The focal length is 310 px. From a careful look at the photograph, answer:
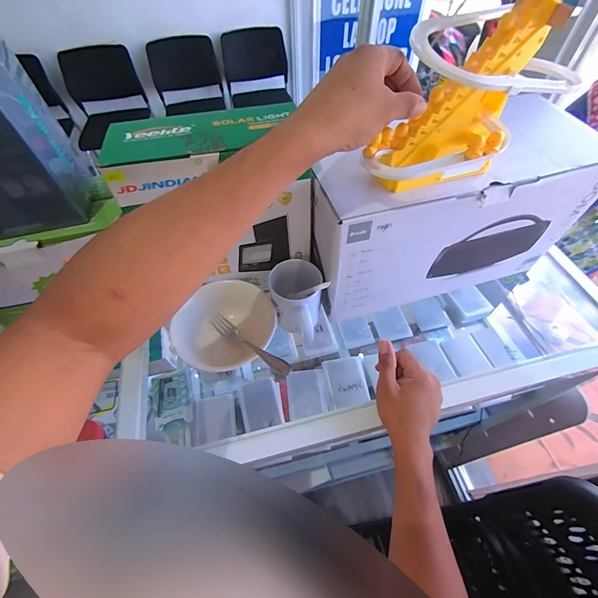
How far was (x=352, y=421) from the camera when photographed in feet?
1.422

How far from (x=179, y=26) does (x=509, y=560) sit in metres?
3.011

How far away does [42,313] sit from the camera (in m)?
0.217

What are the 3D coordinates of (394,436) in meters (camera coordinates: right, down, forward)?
(0.122, 0.175, 0.395)

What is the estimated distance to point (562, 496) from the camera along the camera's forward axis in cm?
44.7

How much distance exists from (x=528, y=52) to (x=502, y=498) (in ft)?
2.025

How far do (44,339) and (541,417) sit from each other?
961mm

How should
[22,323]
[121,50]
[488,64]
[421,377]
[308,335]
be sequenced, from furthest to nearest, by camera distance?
1. [121,50]
2. [308,335]
3. [421,377]
4. [488,64]
5. [22,323]

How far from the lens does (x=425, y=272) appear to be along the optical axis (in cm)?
47.6

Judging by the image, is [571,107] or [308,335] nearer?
[308,335]

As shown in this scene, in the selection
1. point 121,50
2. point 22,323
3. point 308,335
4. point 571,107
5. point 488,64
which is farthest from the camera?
point 121,50

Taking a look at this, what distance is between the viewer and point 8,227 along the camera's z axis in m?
0.371

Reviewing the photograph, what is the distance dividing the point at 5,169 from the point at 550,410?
1.052 metres

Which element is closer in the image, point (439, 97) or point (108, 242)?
point (108, 242)

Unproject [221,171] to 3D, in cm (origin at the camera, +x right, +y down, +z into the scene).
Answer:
(-6.1, -9.9, 24.3)

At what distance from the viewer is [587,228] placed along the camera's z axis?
1.044 meters

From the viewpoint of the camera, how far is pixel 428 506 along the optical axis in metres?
0.369

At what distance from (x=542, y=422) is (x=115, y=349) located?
3.017ft

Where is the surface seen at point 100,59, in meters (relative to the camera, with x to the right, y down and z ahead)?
(-1.331, -1.603, 2.078)

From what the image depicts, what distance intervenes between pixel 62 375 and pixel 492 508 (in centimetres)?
66.2

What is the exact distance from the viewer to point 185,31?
2.099 m

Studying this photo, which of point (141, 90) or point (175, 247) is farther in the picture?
point (141, 90)

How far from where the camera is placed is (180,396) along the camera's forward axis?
27.65 inches
